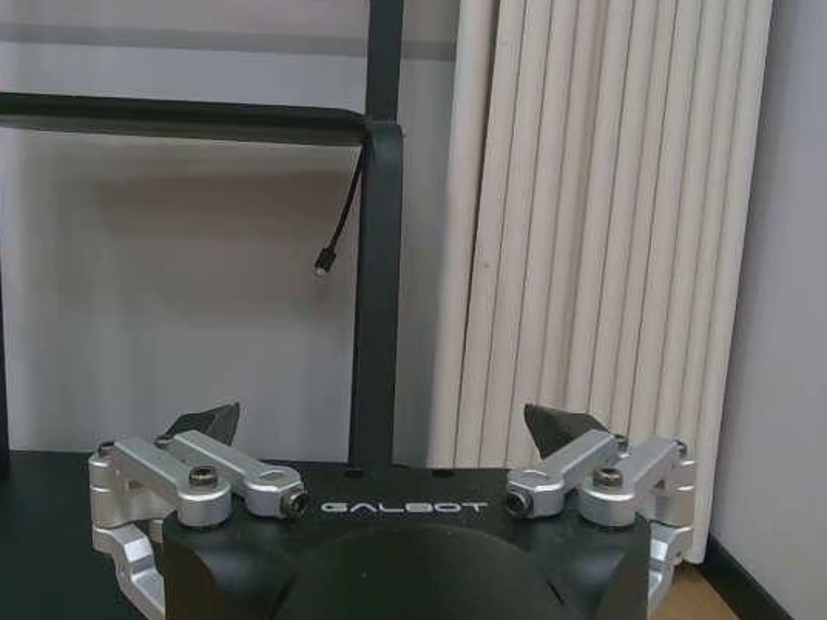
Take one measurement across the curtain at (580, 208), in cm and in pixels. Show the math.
Real size ≈ 37.0 cm
Edge pixels: (449, 193), (746, 229)
Size in pixels = sqrt((746 - 449)^2 + (229 - 193)^2) = 299 px
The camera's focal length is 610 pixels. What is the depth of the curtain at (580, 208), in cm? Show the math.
Distance from the camera = focal length * real size / size in pixels = 610 * 37.0 / 299 = 75.5 cm
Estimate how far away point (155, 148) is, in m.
0.886
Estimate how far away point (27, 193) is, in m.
0.899
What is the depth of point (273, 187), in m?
0.893
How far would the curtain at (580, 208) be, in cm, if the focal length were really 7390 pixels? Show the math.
Distance from the camera = focal length * real size / size in pixels = 7390 * 37.0 / 299 = 914.5 cm
